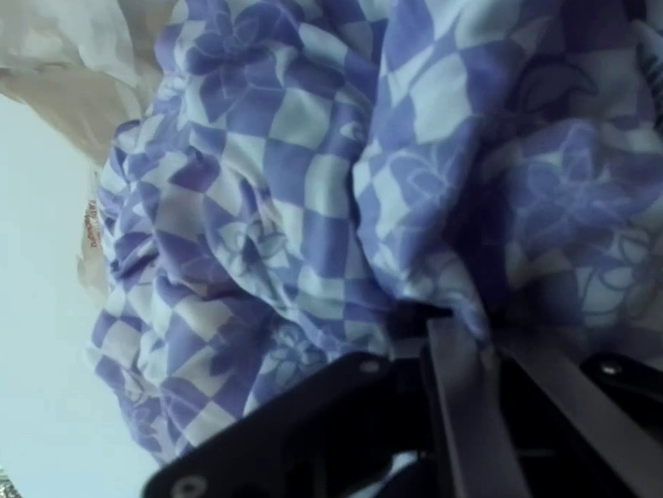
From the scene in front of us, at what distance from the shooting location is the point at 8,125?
1.143ft

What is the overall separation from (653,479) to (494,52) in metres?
0.083

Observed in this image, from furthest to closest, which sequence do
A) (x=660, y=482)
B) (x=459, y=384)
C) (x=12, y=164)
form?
(x=12, y=164), (x=459, y=384), (x=660, y=482)

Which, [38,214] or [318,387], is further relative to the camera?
[38,214]

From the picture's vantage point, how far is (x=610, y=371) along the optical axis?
0.109 m

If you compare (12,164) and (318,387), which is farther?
(12,164)

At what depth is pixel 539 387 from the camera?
10.2 centimetres

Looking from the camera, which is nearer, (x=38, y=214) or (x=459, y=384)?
(x=459, y=384)

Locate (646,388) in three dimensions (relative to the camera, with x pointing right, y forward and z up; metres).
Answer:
(0.061, 0.102, -0.027)

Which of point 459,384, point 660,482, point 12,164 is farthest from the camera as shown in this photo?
point 12,164

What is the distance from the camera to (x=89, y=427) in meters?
0.491

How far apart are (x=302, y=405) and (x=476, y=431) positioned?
32 mm

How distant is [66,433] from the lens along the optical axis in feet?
1.667

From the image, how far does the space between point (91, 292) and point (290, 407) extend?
328mm

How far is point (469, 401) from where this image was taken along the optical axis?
0.097 meters

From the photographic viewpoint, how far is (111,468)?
514 mm

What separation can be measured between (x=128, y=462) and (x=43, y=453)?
4.21 inches

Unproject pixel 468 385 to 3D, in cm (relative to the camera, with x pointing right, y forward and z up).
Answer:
(2.6, 10.2, -2.6)

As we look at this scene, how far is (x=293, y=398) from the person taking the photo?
0.340 feet

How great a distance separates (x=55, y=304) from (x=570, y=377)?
1.334 ft

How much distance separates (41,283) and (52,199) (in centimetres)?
8.2

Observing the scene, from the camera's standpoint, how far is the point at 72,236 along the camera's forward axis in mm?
378

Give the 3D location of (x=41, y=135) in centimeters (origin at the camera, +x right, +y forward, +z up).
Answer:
(-17.8, 34.3, 7.0)
